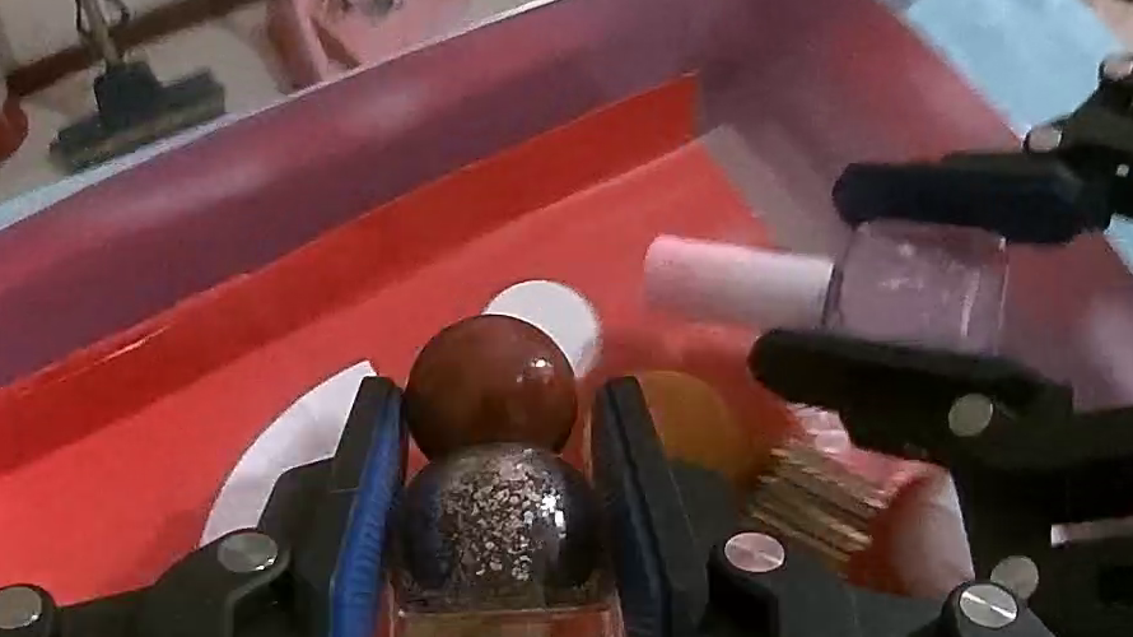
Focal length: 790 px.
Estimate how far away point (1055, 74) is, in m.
0.291
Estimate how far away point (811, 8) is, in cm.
22.0
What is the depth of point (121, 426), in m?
0.185
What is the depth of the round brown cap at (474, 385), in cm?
11.5
